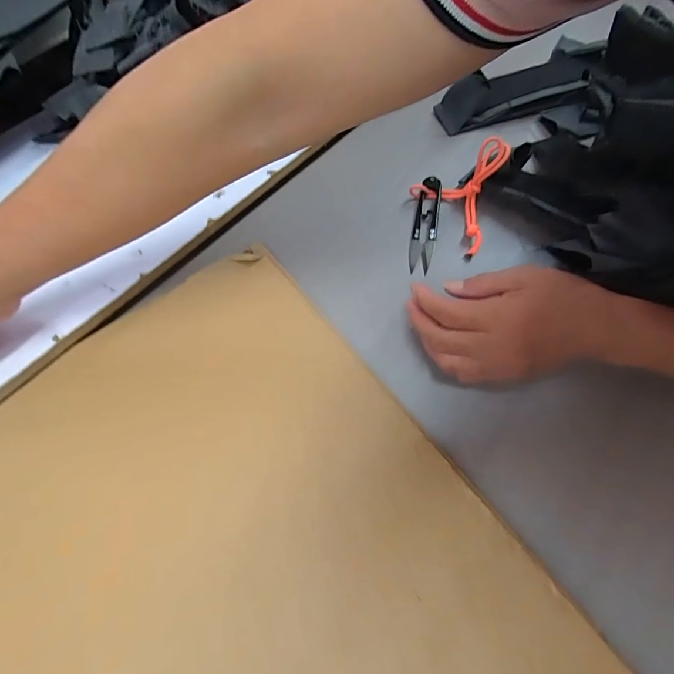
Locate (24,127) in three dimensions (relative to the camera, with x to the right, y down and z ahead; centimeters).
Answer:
(-38.1, -25.6, 49.1)

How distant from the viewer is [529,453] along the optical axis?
10.84 inches

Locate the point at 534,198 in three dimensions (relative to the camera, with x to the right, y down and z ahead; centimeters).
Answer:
(16.7, -11.7, 33.9)

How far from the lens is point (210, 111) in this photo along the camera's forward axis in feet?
0.61

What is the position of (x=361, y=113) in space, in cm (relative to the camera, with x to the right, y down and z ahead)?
(1.2, -10.9, 19.6)

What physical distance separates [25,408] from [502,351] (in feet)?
1.15

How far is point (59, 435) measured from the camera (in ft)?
1.03

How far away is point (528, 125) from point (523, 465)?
0.34 meters

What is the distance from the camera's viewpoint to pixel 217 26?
0.578 ft

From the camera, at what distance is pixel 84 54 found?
0.40 meters

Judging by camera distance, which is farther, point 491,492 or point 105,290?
point 105,290

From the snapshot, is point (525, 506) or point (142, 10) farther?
point (142, 10)

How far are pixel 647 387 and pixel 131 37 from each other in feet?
1.79

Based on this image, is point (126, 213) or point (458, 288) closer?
point (126, 213)

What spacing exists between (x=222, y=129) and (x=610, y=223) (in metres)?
0.27

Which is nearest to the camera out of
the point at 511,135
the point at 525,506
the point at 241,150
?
the point at 241,150

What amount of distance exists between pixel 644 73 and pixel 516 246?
7.06 inches

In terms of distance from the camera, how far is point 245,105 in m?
0.19

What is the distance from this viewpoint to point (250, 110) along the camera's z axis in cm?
18.8

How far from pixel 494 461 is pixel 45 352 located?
13.28 inches

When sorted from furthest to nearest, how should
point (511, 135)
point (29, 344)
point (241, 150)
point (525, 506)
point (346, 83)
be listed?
point (511, 135) → point (29, 344) → point (525, 506) → point (241, 150) → point (346, 83)

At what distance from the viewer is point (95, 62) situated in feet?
1.29

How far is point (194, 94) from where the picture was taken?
18.1 cm
